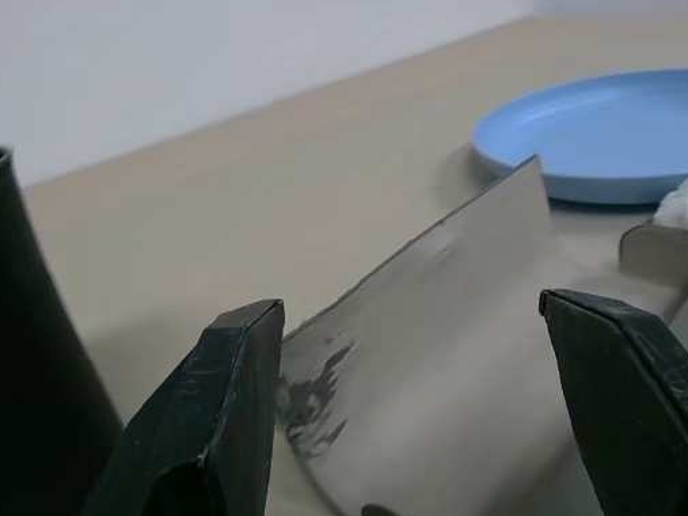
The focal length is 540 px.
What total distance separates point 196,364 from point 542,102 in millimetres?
402

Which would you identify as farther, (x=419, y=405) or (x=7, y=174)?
(x=419, y=405)

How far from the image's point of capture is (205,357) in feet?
0.241

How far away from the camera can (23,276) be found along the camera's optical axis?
0.134 metres

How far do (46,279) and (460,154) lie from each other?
29.5cm

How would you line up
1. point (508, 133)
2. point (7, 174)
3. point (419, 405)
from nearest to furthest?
point (7, 174) → point (419, 405) → point (508, 133)

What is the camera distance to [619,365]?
74 mm

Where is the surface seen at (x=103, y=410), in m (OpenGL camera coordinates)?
(-0.071, -0.045, -0.160)

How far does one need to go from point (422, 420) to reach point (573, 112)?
12.25 inches

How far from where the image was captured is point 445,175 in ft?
1.156

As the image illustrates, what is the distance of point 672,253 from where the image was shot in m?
0.198

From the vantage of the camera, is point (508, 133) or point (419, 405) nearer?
point (419, 405)

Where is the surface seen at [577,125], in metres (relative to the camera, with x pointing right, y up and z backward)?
(0.167, 0.095, -0.375)

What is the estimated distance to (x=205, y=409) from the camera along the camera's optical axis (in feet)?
0.212

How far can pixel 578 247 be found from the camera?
24.2cm

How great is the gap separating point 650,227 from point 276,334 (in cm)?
17.1

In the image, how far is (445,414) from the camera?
7.04 inches

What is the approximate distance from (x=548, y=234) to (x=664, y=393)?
7.20 inches

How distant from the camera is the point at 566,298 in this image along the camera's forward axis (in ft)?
0.308

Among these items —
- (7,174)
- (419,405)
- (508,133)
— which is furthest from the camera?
(508,133)

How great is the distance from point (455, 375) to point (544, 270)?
0.234ft

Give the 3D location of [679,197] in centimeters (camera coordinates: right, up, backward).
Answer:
(14.4, 2.6, -22.3)
